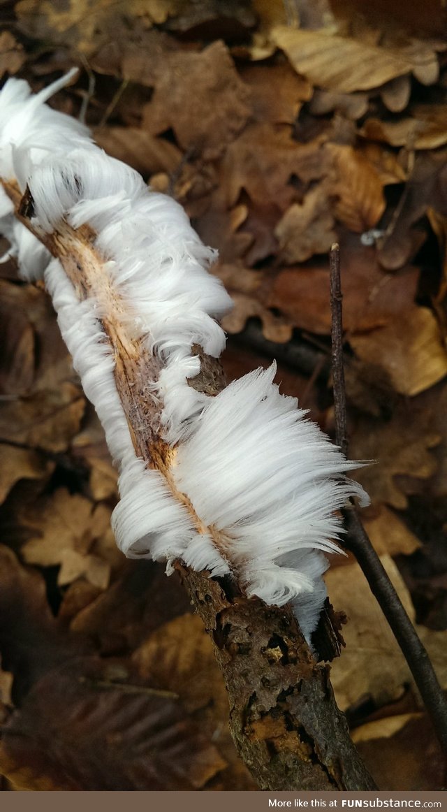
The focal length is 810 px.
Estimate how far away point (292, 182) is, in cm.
40.6
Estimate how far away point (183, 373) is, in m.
0.258
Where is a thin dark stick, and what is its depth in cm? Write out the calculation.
Pixel: (337, 349)
Endpoints: (334, 243), (346, 454)
Size in pixels = √((346 - 334)² + (454 - 243)²) = 211 px
Actual size ≈ 7.1 cm
Depth = focal length · actual size / size in pixels = 810 · 7.1 / 211 = 27.3 cm
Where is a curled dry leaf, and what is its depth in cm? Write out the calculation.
Pixel: (354, 60)
Endpoints: (276, 44), (438, 70)
Size in pixels = √((438 - 276)² + (70 - 44)²) = 164 px
Actual size ≈ 8.3 cm
Depth = focal length · actual size / size in pixels = 810 · 8.3 / 164 = 41.0 cm
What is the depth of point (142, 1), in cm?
43.0
